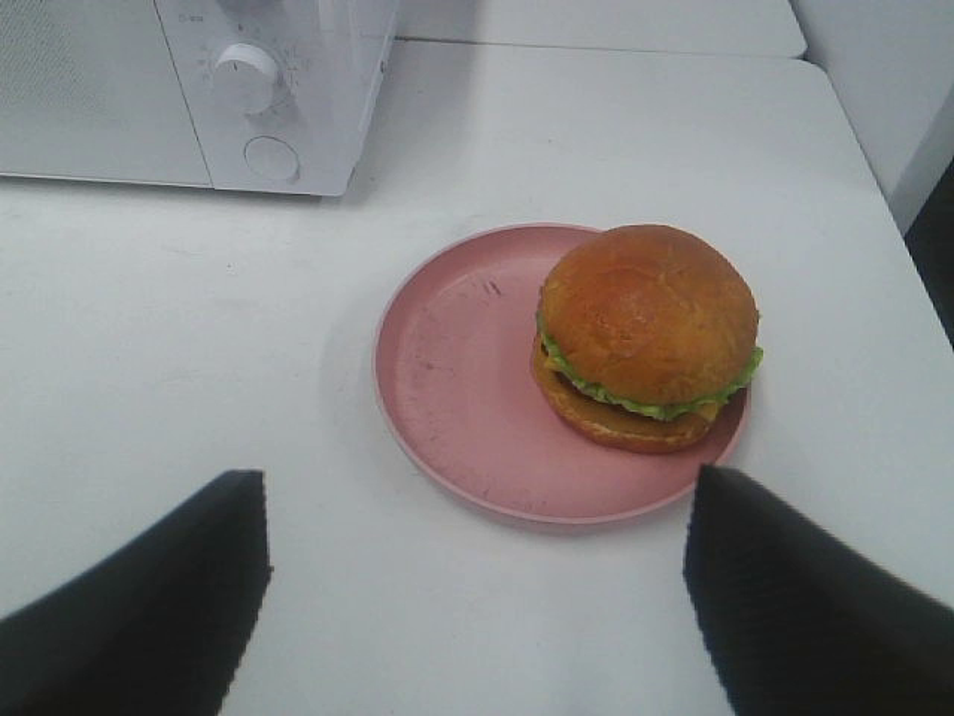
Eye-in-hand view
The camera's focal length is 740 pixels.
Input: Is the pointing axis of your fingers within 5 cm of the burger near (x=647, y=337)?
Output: No
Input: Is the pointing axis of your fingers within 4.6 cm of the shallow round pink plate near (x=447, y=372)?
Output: No
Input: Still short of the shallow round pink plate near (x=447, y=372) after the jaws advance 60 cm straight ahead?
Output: No
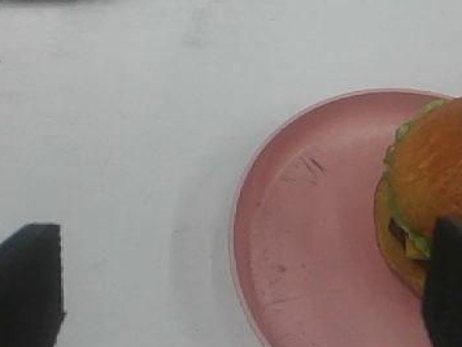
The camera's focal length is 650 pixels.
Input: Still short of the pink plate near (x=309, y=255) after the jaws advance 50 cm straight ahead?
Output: No
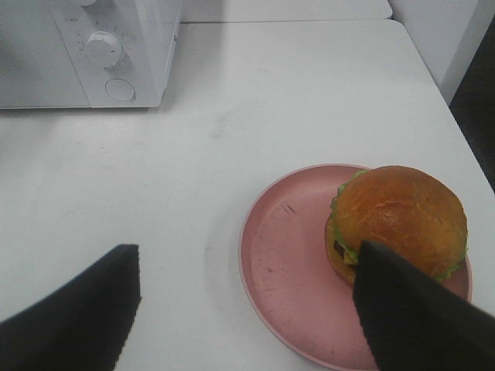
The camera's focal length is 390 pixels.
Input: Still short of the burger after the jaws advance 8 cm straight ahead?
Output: Yes
